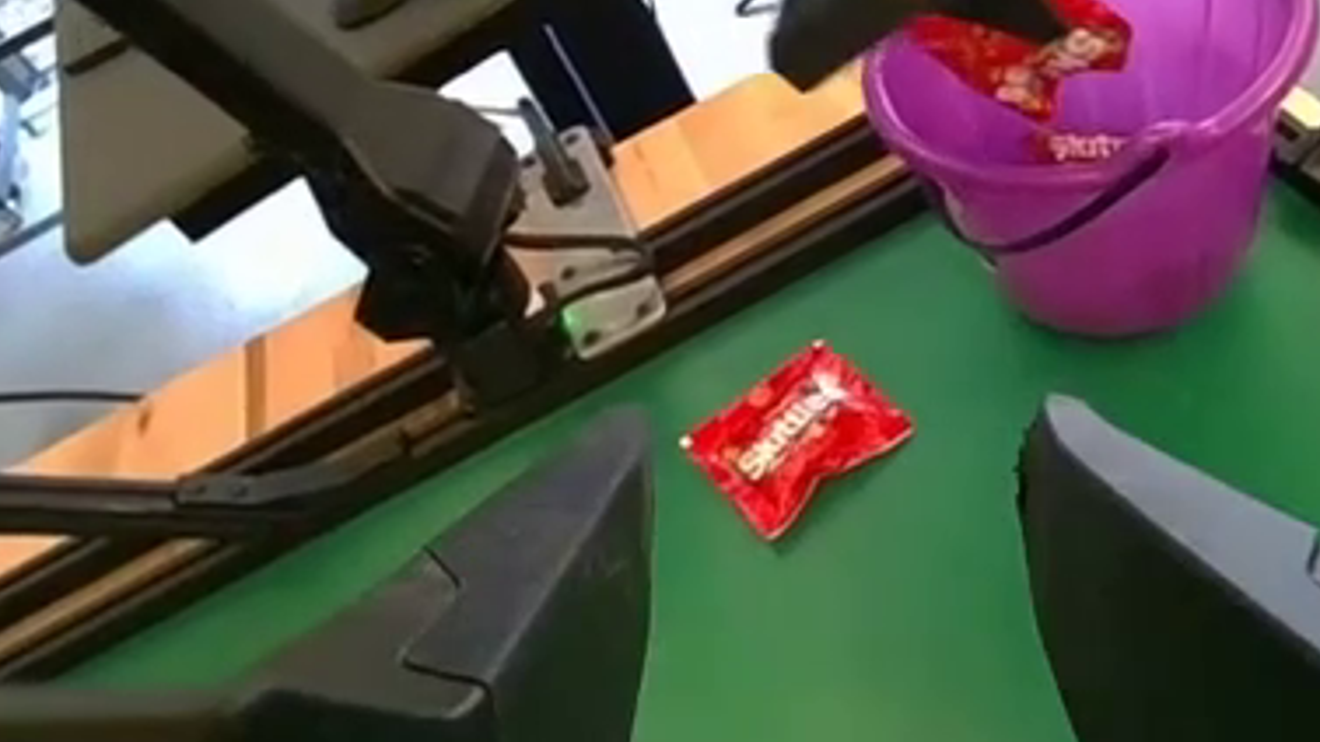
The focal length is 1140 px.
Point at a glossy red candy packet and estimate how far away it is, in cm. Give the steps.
Pixel: (810, 425)
Opposite edges: (723, 493), (867, 382)
Apparent size = √((867 - 723)² + (493 - 382)²) = 182 px
Actual size ≈ 8.2 cm
Depth = focal length × actual size / apparent size = 1140 × 8.2 / 182 = 51.4 cm
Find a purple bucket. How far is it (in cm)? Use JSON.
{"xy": [1115, 239], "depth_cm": 41.4}
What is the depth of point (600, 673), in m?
0.081
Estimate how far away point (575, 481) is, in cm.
8.6
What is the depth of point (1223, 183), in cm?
40.5
